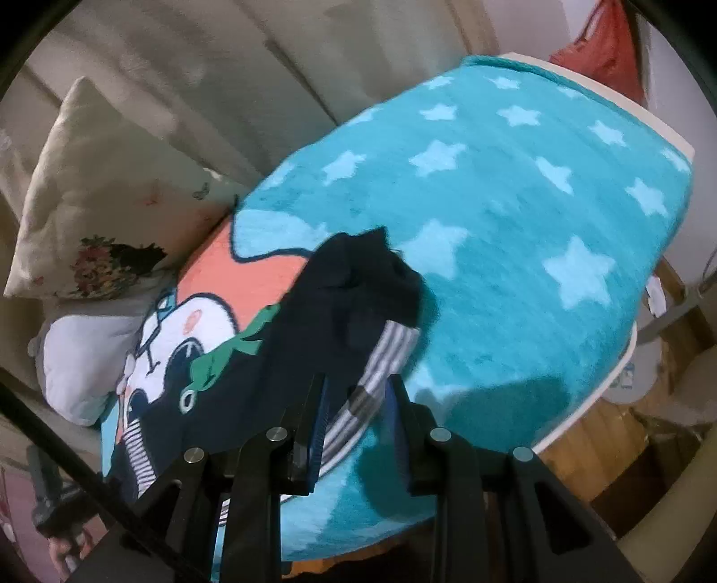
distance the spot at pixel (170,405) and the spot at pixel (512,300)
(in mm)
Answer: 345
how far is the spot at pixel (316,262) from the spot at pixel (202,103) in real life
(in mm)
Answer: 305
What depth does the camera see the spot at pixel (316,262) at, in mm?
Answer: 187
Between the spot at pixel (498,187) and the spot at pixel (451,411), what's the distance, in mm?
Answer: 179
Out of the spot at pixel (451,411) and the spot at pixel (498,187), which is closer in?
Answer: spot at pixel (451,411)
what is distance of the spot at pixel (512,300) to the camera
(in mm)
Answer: 159
